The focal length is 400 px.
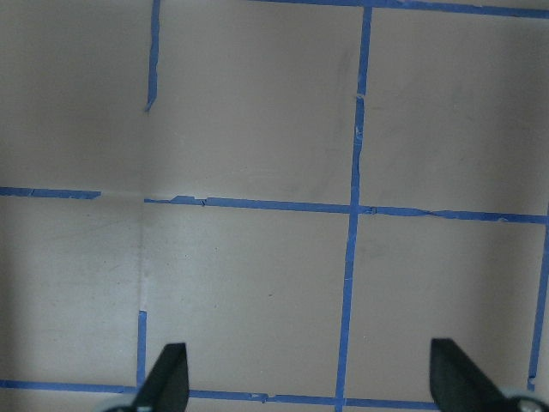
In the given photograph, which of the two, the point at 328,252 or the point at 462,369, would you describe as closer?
the point at 462,369

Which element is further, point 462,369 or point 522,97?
point 522,97

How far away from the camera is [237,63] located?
1.525 ft

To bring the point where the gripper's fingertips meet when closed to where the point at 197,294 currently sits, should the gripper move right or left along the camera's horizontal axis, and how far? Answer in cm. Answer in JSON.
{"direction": "left", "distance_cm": 10.7}

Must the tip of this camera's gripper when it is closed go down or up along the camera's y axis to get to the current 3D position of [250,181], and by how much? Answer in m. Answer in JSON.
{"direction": "up", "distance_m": 0.087}

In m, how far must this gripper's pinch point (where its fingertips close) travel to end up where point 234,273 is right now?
0.331

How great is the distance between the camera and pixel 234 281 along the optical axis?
48.5cm

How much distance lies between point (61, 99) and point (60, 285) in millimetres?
222

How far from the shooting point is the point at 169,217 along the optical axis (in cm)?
47.9

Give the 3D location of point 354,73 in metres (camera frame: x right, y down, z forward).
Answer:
(0.092, -0.155, 0.466)

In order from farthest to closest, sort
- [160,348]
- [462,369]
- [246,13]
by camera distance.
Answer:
[160,348], [246,13], [462,369]

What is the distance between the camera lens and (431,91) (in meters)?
0.468

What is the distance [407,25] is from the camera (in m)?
0.462

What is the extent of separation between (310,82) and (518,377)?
445mm

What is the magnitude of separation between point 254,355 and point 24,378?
0.289m

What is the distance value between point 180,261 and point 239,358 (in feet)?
0.461

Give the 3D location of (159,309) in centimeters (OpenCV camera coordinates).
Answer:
(-14.2, 12.6, 48.8)

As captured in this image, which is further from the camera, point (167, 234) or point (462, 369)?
point (167, 234)

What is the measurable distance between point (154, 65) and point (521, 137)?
1.443 feet

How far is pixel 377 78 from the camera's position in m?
0.467

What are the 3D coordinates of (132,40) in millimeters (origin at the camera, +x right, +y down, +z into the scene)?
(-167, -192, 462)

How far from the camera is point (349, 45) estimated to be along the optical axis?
463 millimetres

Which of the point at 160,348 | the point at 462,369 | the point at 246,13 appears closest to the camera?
the point at 462,369

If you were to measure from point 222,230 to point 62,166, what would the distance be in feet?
0.671

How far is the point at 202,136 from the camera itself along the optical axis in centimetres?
47.2

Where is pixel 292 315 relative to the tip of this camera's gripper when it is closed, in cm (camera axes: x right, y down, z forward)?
(0.9, 7.6, 32.9)

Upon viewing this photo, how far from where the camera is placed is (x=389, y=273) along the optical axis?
0.485 metres
